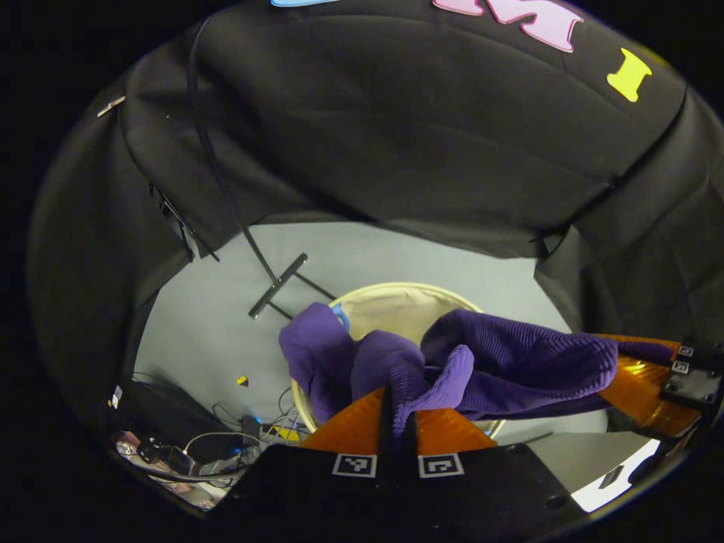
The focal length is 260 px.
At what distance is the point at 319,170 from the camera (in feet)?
2.37

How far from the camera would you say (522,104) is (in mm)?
397

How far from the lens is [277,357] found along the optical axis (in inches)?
29.14

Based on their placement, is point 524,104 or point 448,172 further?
point 448,172

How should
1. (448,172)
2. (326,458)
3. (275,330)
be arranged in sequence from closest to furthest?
(326,458) < (448,172) < (275,330)

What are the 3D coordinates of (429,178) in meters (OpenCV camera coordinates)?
(0.203, -0.336, 0.716)

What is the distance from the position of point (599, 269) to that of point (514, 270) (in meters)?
0.42

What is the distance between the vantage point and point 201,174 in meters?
0.68

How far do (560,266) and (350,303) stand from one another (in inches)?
41.64

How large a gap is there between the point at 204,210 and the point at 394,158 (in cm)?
72.1

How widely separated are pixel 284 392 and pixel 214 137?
92.5 centimetres

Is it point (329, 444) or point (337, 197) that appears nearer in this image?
point (329, 444)

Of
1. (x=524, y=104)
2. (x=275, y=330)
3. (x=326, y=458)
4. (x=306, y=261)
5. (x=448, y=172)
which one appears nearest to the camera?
(x=326, y=458)

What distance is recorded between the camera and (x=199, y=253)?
0.95 metres

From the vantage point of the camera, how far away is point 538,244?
3.355 ft

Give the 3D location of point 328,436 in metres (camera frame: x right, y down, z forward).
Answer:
(-0.018, 0.079, 0.085)

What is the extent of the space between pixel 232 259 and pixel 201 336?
1.237 ft

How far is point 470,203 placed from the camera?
31.76 inches

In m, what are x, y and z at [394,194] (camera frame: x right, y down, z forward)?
(0.106, -0.297, 0.807)

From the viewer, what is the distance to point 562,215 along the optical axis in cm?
77.3

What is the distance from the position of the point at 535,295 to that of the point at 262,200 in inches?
48.60

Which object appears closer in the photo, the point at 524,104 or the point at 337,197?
the point at 524,104

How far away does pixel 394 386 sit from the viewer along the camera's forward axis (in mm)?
129
